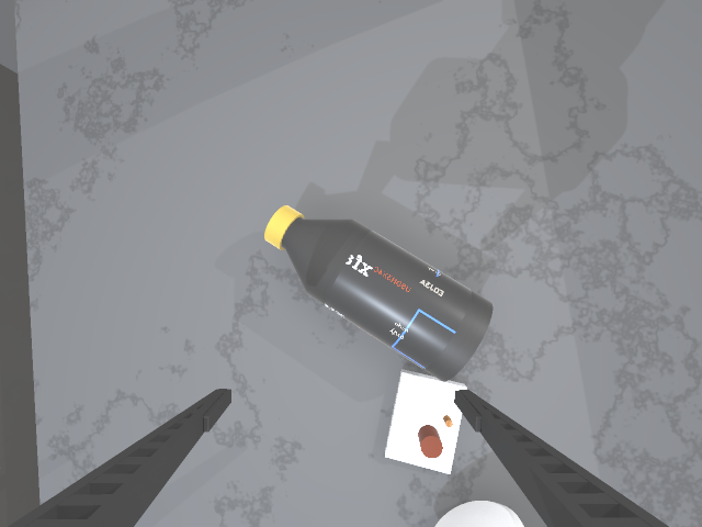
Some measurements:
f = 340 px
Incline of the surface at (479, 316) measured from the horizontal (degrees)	34
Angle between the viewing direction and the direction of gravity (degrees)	7
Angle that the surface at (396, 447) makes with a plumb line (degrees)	90
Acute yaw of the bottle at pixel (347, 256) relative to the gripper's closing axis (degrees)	32
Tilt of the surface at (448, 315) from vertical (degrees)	76
